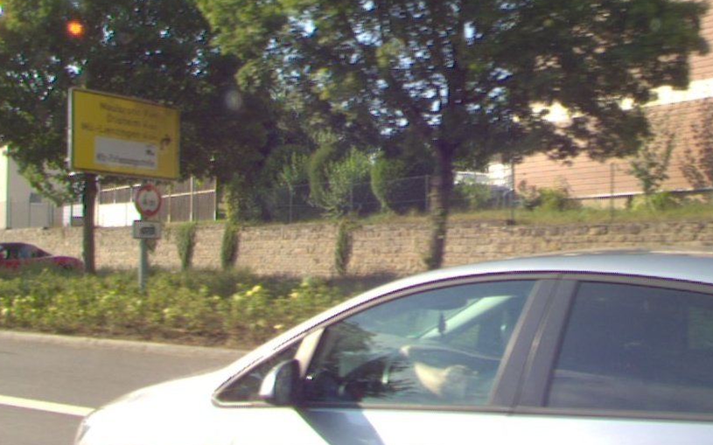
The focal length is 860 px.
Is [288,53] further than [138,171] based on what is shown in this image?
No

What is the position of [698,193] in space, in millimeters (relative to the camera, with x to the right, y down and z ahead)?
(8425, -689, 20527)

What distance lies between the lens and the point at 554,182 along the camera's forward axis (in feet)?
79.0

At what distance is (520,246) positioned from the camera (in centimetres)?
2031

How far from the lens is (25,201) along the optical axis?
224ft

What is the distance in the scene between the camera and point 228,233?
30958mm

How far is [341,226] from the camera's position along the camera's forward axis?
25.8m

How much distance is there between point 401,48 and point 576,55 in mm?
2285

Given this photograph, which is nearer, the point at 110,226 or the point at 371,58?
the point at 371,58

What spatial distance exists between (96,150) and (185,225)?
1865cm

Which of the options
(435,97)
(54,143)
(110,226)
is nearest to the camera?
(435,97)

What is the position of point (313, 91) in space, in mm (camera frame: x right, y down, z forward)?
(-627, -1908, 13149)

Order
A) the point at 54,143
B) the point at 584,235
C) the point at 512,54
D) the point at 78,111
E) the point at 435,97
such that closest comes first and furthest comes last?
the point at 512,54 < the point at 435,97 < the point at 78,111 < the point at 54,143 < the point at 584,235

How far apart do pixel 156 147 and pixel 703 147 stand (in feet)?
42.2

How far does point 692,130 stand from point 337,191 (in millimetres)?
11732

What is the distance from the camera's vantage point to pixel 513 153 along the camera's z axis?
1145cm

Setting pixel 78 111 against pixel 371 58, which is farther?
pixel 78 111

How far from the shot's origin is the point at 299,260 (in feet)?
90.6

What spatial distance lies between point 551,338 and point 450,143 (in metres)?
9.51

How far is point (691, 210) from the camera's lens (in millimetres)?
19203

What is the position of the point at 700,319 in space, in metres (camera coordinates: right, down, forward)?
(0.93, 0.25, 2.25)

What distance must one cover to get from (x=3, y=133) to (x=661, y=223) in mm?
12936

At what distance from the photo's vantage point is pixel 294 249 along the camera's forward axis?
2795 centimetres
